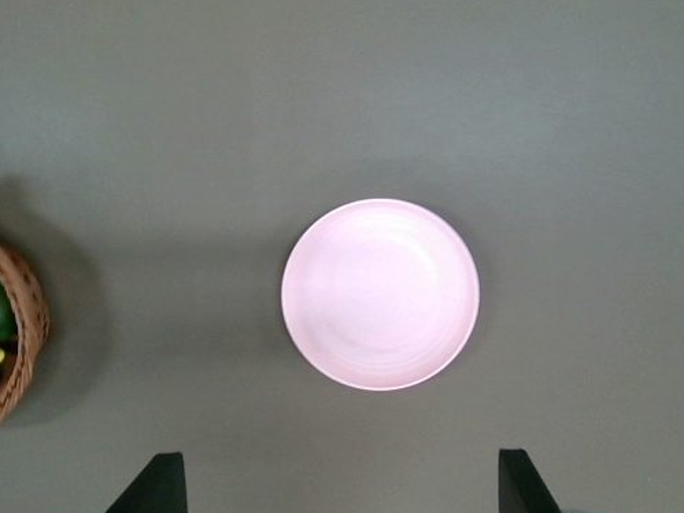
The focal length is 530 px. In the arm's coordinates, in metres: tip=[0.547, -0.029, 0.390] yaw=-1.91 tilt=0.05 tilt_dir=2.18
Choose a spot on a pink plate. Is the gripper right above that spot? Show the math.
Pink plate: pixel (381, 292)
Going straight down, the gripper lands at: (374, 266)
Offset right in the picture ≈ 0.007 m
Offset up in the picture ≈ -0.027 m
Picture right, in the arm's axes = (cos(yaw), sin(yaw)) = (cos(-1.91), sin(-1.91)) = (-0.333, -0.943)
Picture up, in the arm's axes = (-sin(yaw), cos(yaw)) = (0.943, -0.333)
Move = offset right * picture right + offset up * picture up = 0.007 * (-0.333, -0.943) + (-0.027) * (0.943, -0.333) = (-0.028, 0.002) m
Target = tip + move = (0.547, -0.029) + (-0.028, 0.002) = (0.519, -0.027) m
Distance to move = sqrt((-0.028)^2 + 0.002^2) = 0.028 m
Lined up (within 0.02 m)? 0.028 >= 0.02, so no
